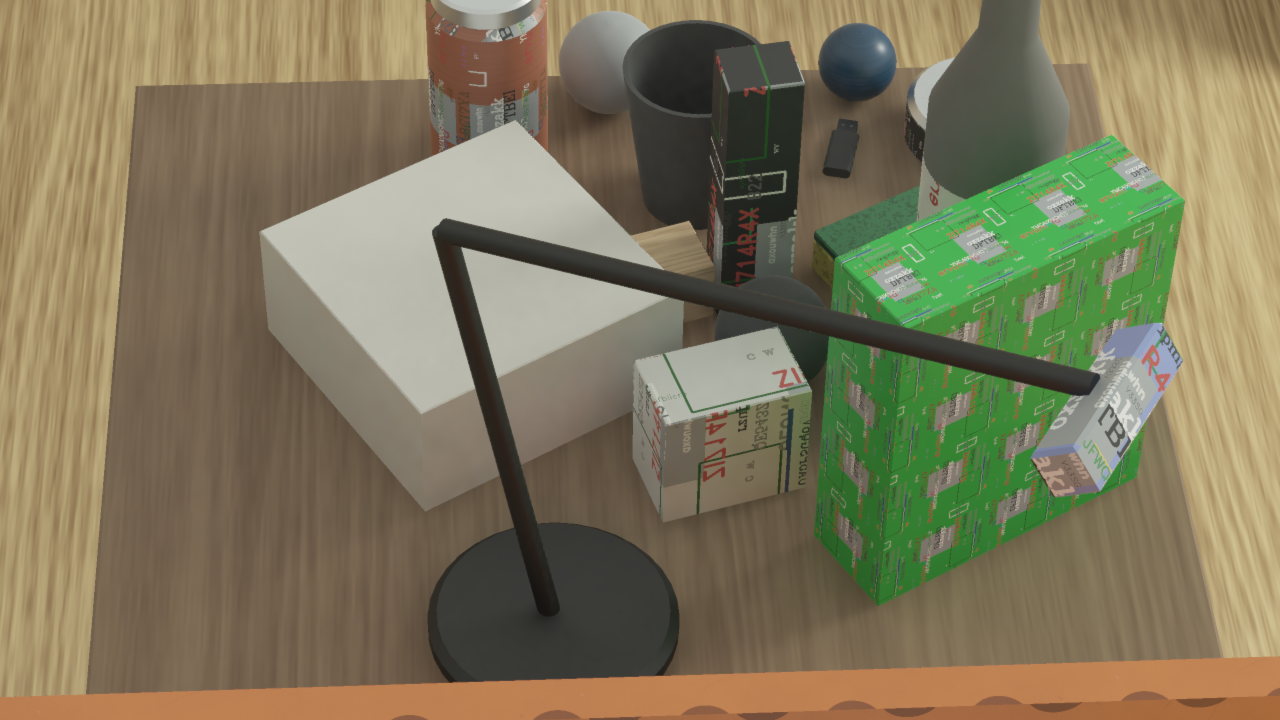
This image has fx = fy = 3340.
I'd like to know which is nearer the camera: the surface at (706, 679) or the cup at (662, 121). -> surface at (706, 679)
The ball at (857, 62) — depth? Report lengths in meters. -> 2.04
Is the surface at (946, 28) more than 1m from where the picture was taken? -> Yes.
